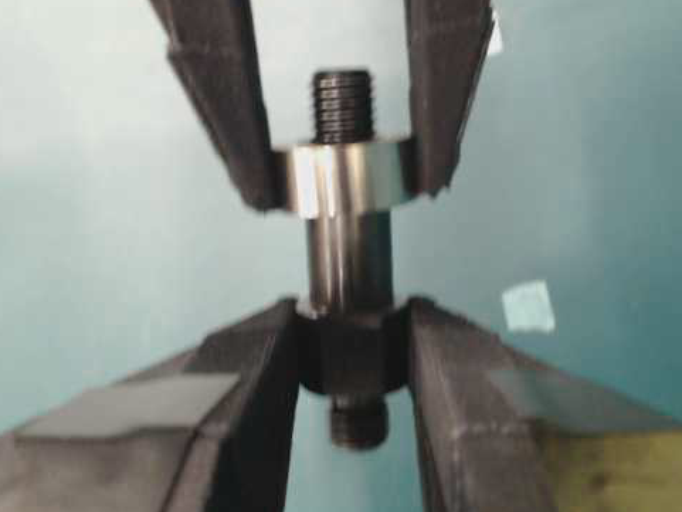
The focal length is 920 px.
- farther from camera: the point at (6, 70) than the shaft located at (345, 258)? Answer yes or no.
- Yes
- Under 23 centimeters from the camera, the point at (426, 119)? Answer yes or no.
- Yes
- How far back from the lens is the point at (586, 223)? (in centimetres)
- 24.4 centimeters
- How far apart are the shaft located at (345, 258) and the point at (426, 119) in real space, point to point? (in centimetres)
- 2.4 centimeters
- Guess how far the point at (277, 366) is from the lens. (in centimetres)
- 12.1 centimeters
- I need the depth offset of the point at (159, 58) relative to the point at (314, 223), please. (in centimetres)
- 16.0 centimeters
